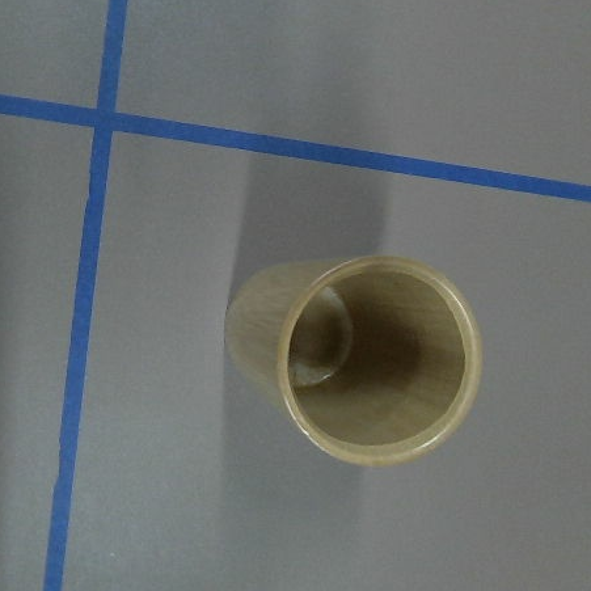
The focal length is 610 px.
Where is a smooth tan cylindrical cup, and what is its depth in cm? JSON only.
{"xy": [363, 345], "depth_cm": 34.0}
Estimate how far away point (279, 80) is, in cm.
34.9
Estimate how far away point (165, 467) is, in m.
0.35
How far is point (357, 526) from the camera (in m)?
0.37
